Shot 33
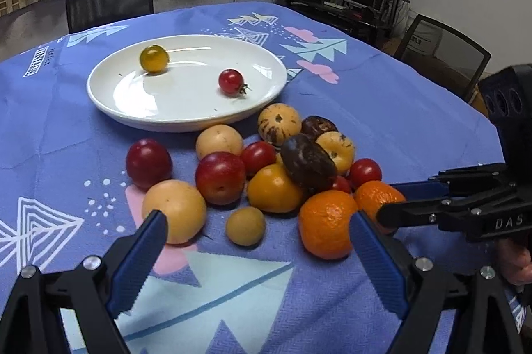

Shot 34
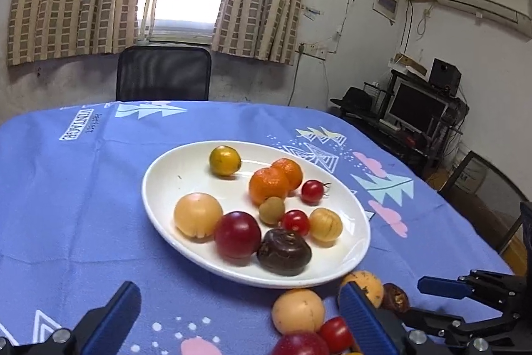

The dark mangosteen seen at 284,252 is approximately 1.8 inches in width.
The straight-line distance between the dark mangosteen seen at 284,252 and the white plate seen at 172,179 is 6.5 inches.
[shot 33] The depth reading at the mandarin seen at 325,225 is 5.6 inches.
